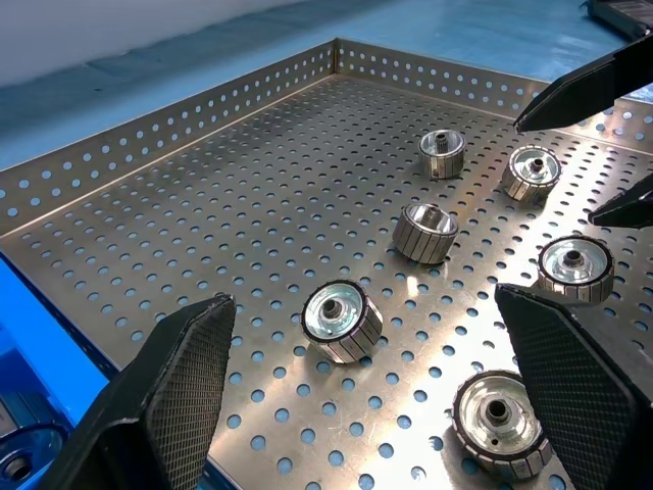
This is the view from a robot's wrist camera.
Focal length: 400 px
The spot at (x=385, y=150) vs the roller @ (x=343, y=320): how much deeper into the scene is the first (inches)?
Answer:
The depth of the spot at (x=385, y=150) exceeds that of the roller @ (x=343, y=320) by 5.9 inches.
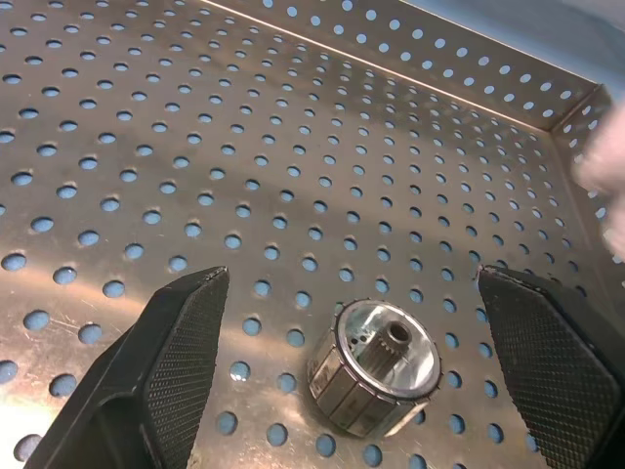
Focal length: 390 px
The spot at (x=300, y=236) vs the roller @ (x=376, y=380): how much deeper into the scene is the first (inches)?
Answer:
The depth of the spot at (x=300, y=236) exceeds that of the roller @ (x=376, y=380) by 2.8 inches.
